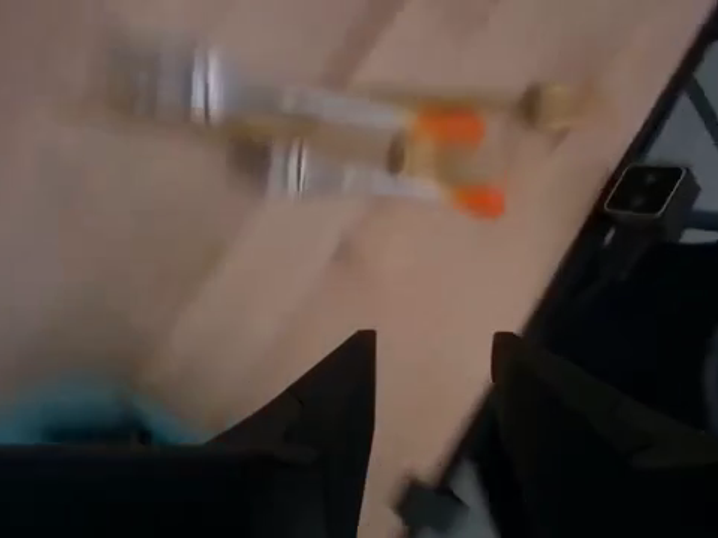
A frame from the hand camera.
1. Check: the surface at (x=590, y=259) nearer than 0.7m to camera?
Yes.
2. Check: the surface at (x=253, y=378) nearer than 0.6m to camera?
Yes.
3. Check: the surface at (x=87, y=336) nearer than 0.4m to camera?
Yes.
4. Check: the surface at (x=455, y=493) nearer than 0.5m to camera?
Yes.
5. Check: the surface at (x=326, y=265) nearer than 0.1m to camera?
No.
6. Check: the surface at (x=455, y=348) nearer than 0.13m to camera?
No.
